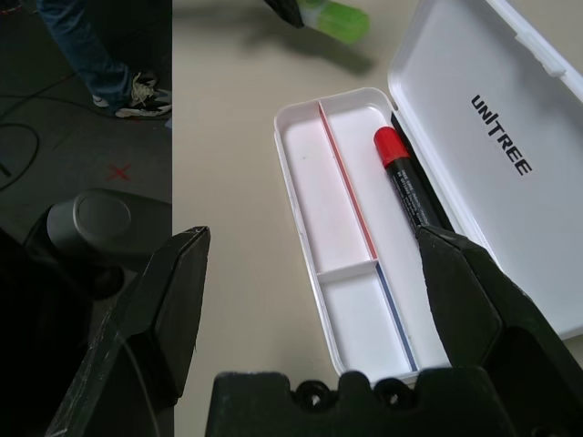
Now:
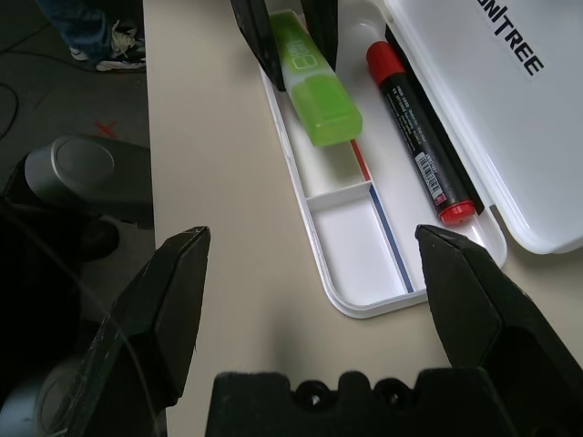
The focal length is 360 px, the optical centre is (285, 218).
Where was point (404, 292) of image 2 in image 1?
[409, 370]
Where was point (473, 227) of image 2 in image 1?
hidden
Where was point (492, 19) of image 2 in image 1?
[485, 122]
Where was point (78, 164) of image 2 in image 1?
[98, 217]
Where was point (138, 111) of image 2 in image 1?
[152, 156]
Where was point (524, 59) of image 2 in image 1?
[514, 160]
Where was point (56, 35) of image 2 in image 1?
[81, 84]
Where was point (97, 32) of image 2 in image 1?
[119, 82]
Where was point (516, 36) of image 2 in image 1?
[507, 140]
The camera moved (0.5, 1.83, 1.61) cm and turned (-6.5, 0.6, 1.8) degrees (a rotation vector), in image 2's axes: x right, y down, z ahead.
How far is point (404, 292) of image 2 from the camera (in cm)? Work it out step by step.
Same point in image 1: (409, 370)
Lens distortion: small
Corrected for the turn = (409, 370) rotated by (6.5, -0.6, -1.8) degrees = (404, 320)
Disparity in y = 320 - 292 = 28 px
Pixels from centre = 320 - 218 = 102 px
Depth = (focal length * move down - pixels from centre * move ahead) / disparity = (360 * 1.83 - 102 * 1.61) / 28 = (658.8 - 164.22) / 28 = 494.58 / 28 = 17.7 cm
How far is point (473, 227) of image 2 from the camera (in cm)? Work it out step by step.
Same point in image 1: hidden, so can't triangulate
Depth ~ 18.0 cm
